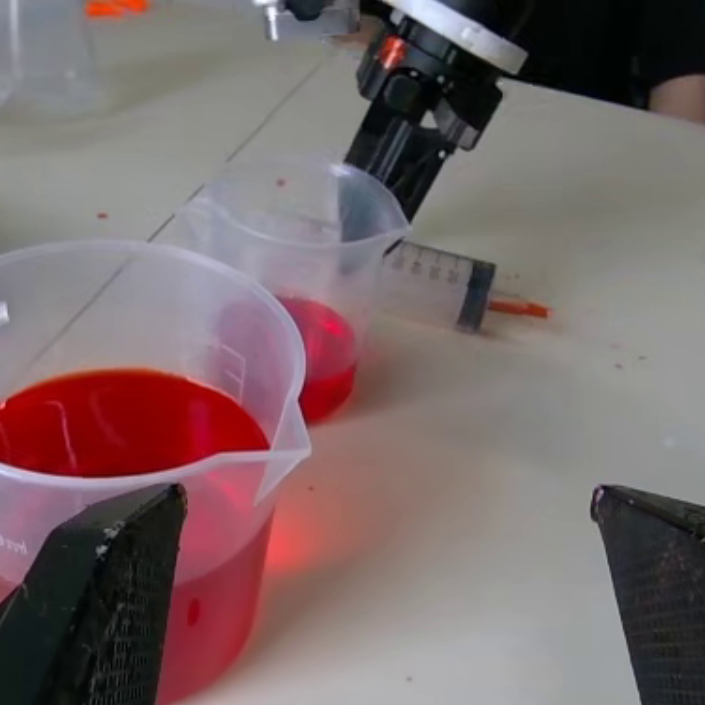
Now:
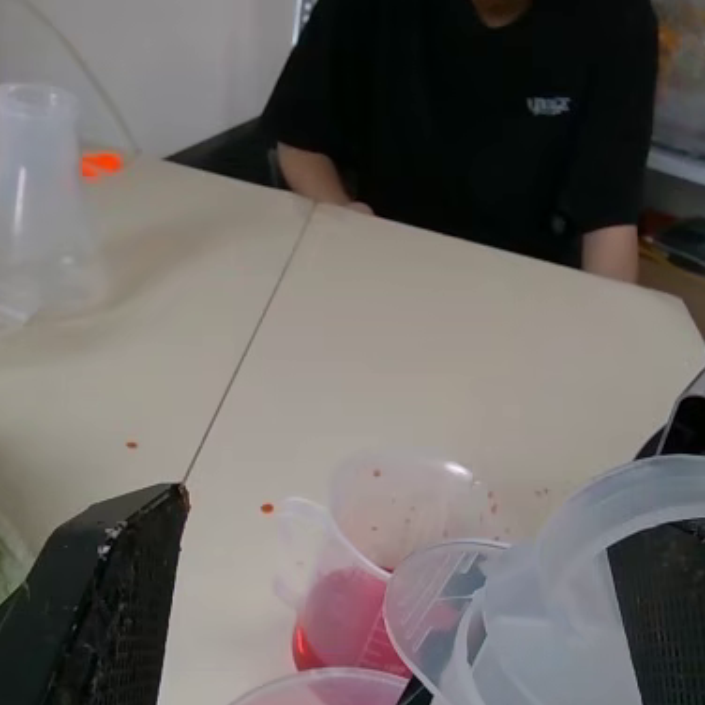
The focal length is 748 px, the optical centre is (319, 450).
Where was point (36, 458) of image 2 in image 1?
[11, 220]
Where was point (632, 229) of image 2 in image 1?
[704, 79]
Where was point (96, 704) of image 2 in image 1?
on the gripper
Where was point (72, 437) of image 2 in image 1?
[48, 208]
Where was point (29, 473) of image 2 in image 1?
[1, 229]
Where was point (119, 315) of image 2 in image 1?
[117, 122]
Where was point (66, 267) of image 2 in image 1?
[66, 72]
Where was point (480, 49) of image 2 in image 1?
out of view
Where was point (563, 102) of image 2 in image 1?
out of view
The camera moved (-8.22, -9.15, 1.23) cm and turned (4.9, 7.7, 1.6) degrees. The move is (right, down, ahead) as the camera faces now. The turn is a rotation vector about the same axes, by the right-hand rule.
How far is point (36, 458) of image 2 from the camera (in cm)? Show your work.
Match in image 1: (11, 220)
Lens distortion: small
Without the rotation = (11, 220) rotated by (-4.9, -7.7, -1.6) degrees = (-111, 286)
Parallax in y = 286 - 458 = -172 px
Pixels from centre = 286 - 450 = -164 px
Depth = (focal length * move down - pixels from centre * move ahead) / parallax = (748 * (-9.15) - (-164) * 1.23) / (-172) = (-6844.2 - (-201.72)) / (-172) = -6642.48 / (-172) = 38.6 cm
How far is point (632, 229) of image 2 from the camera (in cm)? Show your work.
Match in image 1: (704, 79)
Lens distortion: too large to triangulate
Depth ~ 96.5 cm
